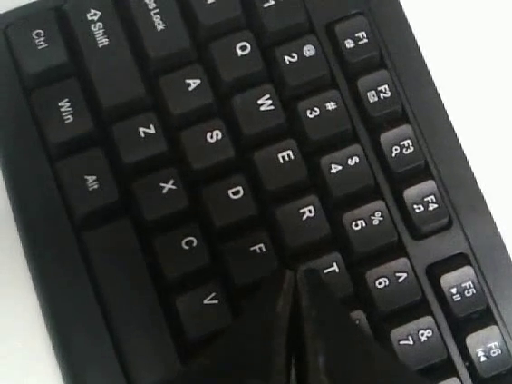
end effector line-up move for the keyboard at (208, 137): 3 centimeters to the left / 4 centimeters up.
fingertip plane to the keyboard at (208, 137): 4 centimeters.
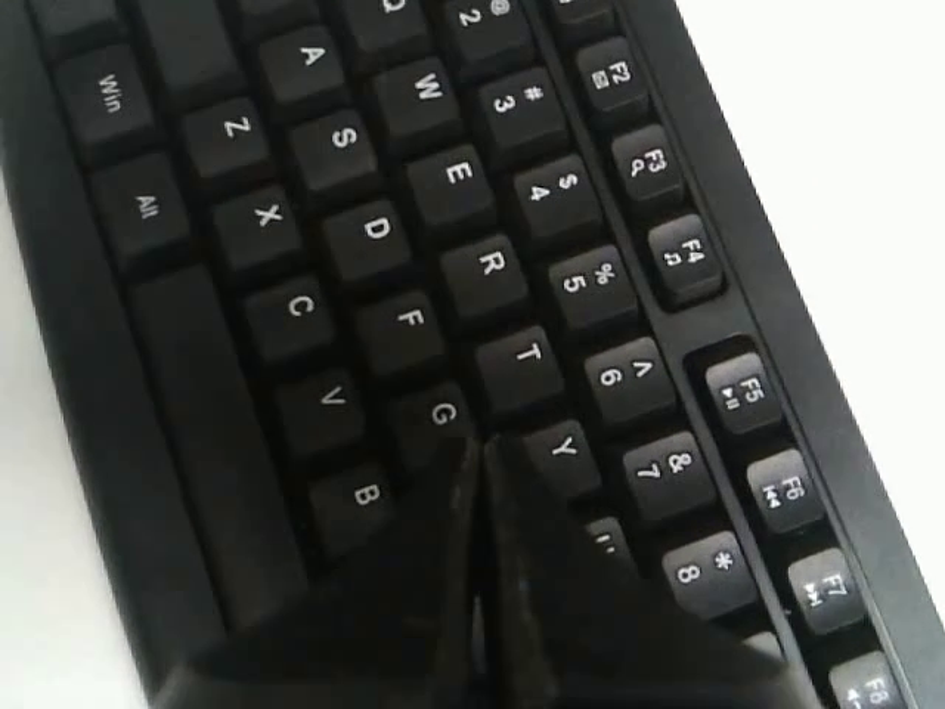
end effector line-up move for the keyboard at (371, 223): 2 centimeters to the left / 4 centimeters up.
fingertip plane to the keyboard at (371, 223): 4 centimeters.
